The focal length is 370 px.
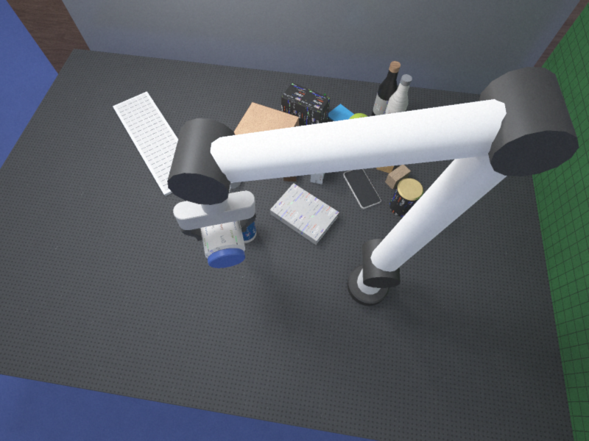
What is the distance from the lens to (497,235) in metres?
1.11

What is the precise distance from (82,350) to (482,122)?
1036 mm

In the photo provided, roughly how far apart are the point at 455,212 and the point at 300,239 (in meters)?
0.59

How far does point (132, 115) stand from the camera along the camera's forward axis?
1.30 meters

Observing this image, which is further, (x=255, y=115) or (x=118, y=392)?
(x=255, y=115)

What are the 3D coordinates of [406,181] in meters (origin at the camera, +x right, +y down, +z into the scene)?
(0.322, -0.113, 1.069)

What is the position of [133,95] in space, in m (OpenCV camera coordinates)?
(-0.587, -0.455, 1.361)

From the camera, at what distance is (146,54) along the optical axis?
61.40 inches

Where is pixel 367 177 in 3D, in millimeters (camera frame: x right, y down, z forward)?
(235, -138, 1196)

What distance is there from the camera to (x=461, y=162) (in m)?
0.51

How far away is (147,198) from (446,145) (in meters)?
0.97

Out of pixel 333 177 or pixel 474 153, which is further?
pixel 333 177

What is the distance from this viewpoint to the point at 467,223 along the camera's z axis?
1.13 metres

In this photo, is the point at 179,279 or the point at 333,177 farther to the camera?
the point at 333,177

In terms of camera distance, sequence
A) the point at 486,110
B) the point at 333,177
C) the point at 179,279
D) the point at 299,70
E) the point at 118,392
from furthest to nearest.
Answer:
the point at 299,70 → the point at 333,177 → the point at 179,279 → the point at 118,392 → the point at 486,110

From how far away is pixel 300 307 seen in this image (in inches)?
39.97

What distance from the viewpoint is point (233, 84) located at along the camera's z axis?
4.551 ft

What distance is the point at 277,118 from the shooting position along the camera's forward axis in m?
1.24

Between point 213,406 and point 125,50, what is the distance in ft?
4.68

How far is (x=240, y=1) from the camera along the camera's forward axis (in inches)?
50.81

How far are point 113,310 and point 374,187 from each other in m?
0.84

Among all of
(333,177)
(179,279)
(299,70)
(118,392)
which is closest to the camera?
(118,392)

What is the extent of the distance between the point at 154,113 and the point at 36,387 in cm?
136.3
